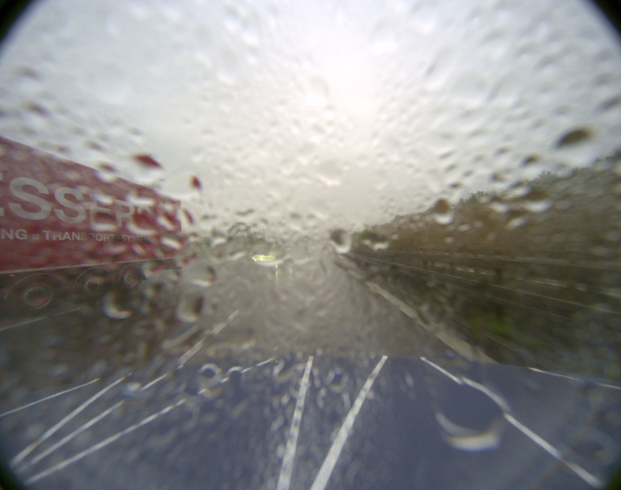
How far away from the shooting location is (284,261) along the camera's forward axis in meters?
24.1

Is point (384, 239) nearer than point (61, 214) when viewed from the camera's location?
No

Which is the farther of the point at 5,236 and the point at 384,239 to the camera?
the point at 384,239

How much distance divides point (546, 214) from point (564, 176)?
39.8m

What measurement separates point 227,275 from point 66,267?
19.1ft

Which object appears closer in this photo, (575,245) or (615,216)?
(615,216)

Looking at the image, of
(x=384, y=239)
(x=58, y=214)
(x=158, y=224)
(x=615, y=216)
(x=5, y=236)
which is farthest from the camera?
(x=384, y=239)

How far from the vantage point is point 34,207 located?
5121 mm

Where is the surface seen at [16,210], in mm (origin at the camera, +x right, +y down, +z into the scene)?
(-6509, -818, 4801)

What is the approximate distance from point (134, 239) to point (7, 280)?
11.4ft

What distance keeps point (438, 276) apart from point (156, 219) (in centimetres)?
1176

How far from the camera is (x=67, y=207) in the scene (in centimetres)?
584

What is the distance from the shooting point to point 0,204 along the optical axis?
15.0 ft

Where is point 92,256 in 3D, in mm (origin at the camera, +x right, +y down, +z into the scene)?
(-6409, 258, 6385)

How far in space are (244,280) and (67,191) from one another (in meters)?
6.61

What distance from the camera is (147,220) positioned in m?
8.60

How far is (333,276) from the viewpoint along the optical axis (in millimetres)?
9752

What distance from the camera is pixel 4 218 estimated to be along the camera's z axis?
4.63 metres

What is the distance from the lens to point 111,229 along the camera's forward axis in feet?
23.1

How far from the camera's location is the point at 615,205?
2.91 meters

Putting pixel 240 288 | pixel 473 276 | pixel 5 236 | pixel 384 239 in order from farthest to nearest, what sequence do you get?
1. pixel 384 239
2. pixel 240 288
3. pixel 473 276
4. pixel 5 236

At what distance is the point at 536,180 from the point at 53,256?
46.5 metres

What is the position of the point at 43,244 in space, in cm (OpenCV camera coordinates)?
(-649, -7, 528)
